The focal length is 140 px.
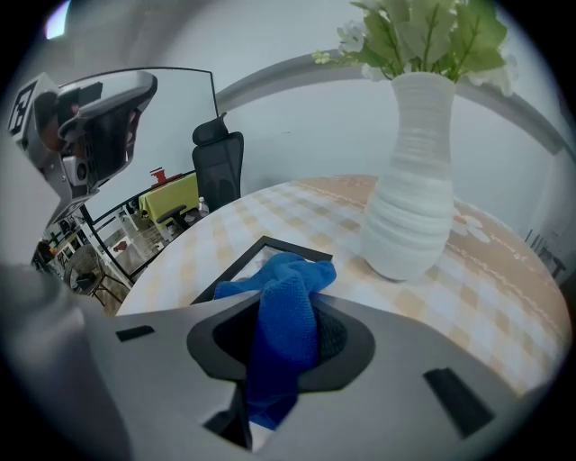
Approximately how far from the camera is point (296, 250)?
0.175 m

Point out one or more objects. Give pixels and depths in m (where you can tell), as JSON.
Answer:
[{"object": "blue cloth", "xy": [285, 347], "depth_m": 0.067}, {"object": "white vase", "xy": [413, 189]}]

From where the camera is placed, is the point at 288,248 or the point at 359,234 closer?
the point at 288,248

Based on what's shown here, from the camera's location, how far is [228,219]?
312 millimetres

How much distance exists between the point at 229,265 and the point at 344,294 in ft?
0.508

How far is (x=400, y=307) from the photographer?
10.1 cm

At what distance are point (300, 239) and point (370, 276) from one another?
117mm

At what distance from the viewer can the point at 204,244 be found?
0.235 m

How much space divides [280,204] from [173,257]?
26.6 centimetres

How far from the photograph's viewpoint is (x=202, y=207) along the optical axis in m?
0.856

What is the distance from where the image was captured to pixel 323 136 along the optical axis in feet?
2.809

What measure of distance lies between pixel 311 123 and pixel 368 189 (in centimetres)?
79.4

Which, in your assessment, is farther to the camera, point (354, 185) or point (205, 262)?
point (354, 185)

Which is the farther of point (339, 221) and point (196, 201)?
point (196, 201)

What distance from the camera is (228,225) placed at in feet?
0.939

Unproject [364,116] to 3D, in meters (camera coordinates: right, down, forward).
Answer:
(0.491, -0.709, 0.660)

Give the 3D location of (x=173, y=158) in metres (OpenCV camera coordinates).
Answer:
(-0.832, -0.494, 0.750)

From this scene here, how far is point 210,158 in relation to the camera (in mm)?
818
